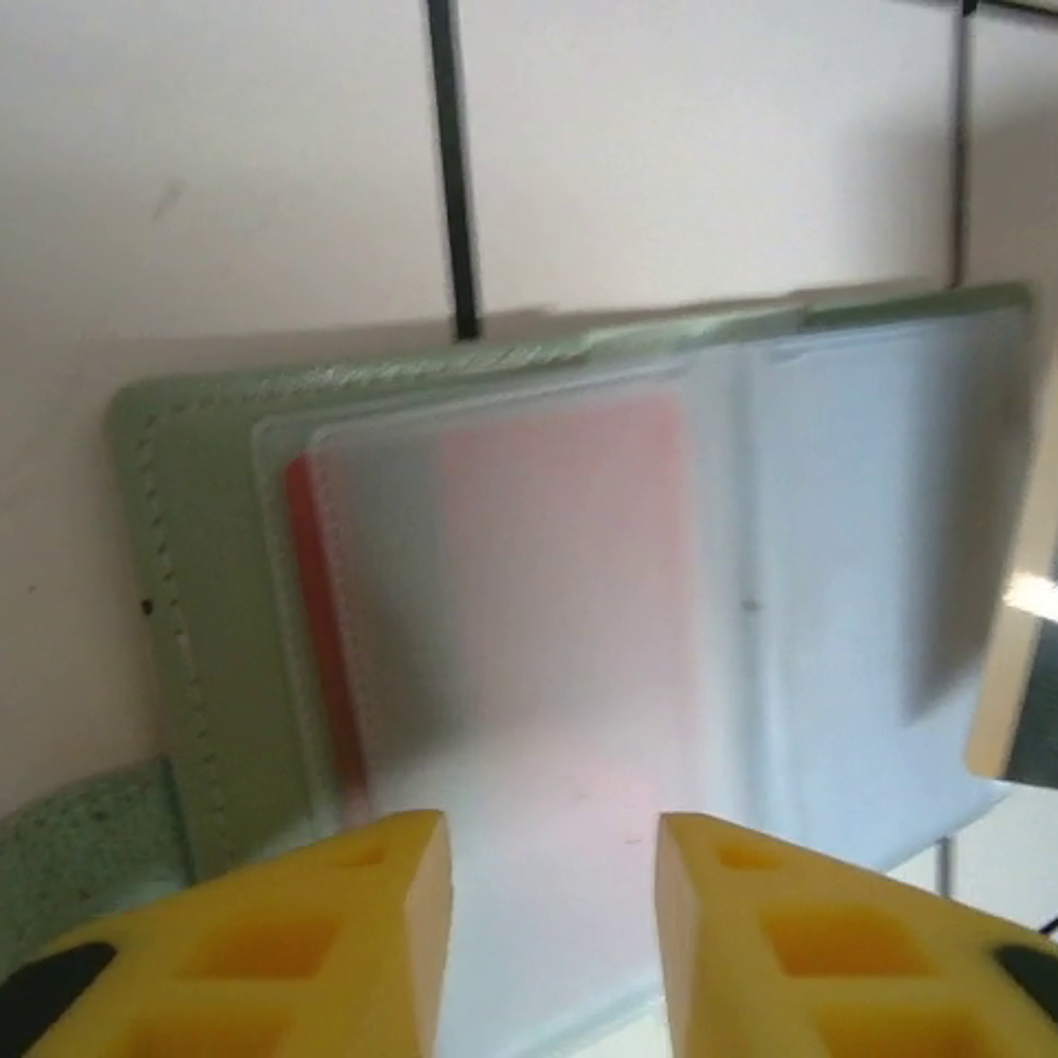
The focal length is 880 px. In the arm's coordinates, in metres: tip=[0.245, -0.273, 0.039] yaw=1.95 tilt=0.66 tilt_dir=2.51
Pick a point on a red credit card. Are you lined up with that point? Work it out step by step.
Red credit card: pixel (320, 640)
Spot straight below the gripper: (458, 781)
Gap right in the picture ~ -0.017 m
Gap up in the picture ~ 0.021 m
Picture right, in the arm's axes = (cos(yaw), sin(yaw)) = (cos(1.95), sin(1.95)) = (-0.370, 0.929)
Picture up, in the arm's axes = (-sin(yaw), cos(yaw)) = (-0.929, -0.370)
Move = gap right * picture right + gap up * picture up = -0.017 * (-0.370, 0.929) + 0.021 * (-0.929, -0.370) = (-0.013, -0.024) m
Target = tip + move = (0.245, -0.273) + (-0.013, -0.024) = (0.232, -0.297) m
Distance to move = sqrt((-0.013)**2 + (-0.024)**2) = 0.027 m
Lined up (within 0.02 m)? 0.027 >= 0.02, so no
